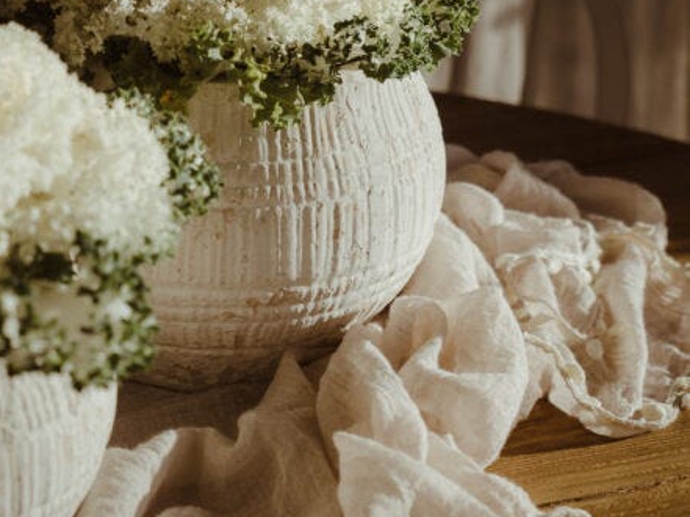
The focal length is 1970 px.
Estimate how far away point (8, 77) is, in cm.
80.3
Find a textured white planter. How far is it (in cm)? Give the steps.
Pixel: (298, 229)
Endpoints: (157, 383), (426, 88)
Apparent span = √((426 − 157)² + (383 − 88)²) = 399 px
Actual span ≈ 19.6 cm
Depth = focal length × actual span ÷ apparent span = 1970 × 19.6 ÷ 399 = 96.8 cm
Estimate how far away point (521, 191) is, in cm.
129.8
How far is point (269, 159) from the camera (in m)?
0.951
